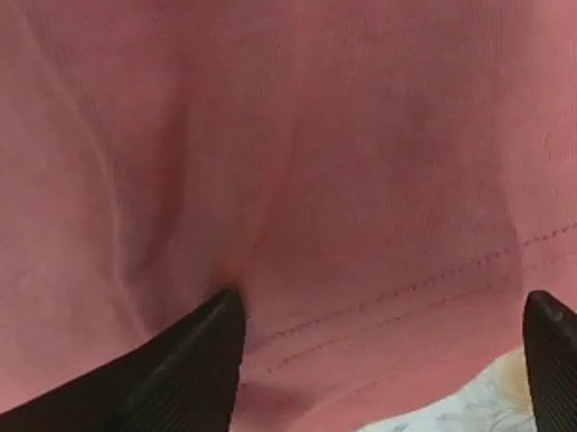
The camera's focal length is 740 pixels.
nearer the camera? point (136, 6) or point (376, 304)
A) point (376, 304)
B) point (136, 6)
B
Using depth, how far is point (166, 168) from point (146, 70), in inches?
0.7 inches
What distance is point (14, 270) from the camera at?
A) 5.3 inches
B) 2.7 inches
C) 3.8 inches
A
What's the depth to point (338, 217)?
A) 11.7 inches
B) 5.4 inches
B
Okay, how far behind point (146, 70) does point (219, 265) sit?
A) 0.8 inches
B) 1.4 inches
A
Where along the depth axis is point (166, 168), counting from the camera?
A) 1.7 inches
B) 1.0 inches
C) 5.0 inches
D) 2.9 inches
C
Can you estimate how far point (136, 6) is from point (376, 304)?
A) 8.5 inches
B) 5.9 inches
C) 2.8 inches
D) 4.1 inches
C
